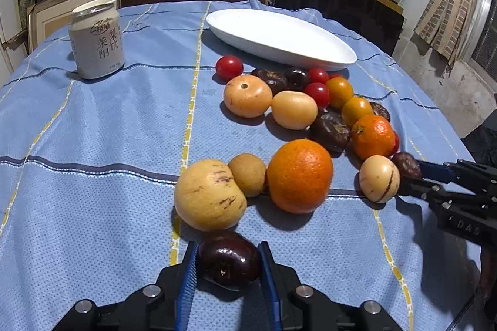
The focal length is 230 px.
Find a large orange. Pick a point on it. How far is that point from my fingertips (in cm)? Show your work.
Where the fingertips would meet: pixel (226, 251), depth ≈ 13.1 cm
Large orange: pixel (301, 168), depth ≈ 12.2 cm
Forward = object depth - fingertip depth = 12.2 - 13.1 = -0.9 cm
Right of the fingertips ≈ 4.2 cm
Down from the fingertips ≈ -4.8 cm
Straight-line distance = sqrt(forward^2 + right^2 + down^2) = sqrt((-0.9)^2 + 4.2^2 + (-4.8)^2) = 6.4 cm
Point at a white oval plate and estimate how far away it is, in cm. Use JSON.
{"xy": [274, 36], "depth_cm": 33.9}
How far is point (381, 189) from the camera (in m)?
0.150
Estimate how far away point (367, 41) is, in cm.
46.4
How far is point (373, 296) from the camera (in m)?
0.122
